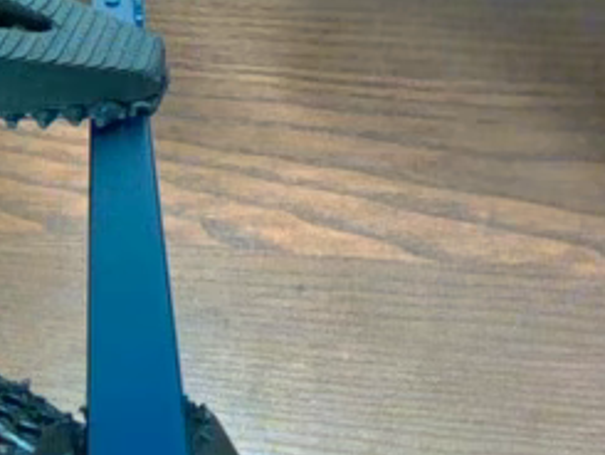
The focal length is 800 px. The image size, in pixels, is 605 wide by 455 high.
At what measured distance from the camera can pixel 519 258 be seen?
39.7cm

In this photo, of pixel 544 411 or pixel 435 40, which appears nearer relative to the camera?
pixel 544 411

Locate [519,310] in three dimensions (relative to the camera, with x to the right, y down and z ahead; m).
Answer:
(0.094, 0.037, 0.393)

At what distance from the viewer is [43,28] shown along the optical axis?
3.82 inches

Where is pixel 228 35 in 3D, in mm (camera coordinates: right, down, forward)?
(-39, -99, 413)

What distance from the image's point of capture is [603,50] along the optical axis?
0.418 meters

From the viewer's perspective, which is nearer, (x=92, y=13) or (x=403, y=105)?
(x=92, y=13)

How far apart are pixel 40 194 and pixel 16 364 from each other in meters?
0.087

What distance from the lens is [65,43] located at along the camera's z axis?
0.094 meters

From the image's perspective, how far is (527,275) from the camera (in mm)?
396

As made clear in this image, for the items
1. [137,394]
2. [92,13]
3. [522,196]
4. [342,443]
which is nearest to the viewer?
[137,394]

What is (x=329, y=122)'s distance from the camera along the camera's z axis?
16.00 inches

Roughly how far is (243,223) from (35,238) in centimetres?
10.5

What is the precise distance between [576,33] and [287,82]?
0.138 meters

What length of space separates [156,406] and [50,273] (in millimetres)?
329

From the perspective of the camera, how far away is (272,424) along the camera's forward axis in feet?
1.239

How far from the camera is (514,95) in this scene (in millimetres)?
413

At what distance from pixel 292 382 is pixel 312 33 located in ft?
0.568

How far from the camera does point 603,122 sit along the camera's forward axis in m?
0.411

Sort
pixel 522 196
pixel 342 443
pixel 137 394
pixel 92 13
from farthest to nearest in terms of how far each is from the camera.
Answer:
pixel 522 196
pixel 342 443
pixel 92 13
pixel 137 394

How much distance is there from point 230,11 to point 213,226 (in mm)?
114

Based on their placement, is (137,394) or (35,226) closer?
(137,394)

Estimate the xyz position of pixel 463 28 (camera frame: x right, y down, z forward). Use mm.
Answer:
(76, -98, 418)
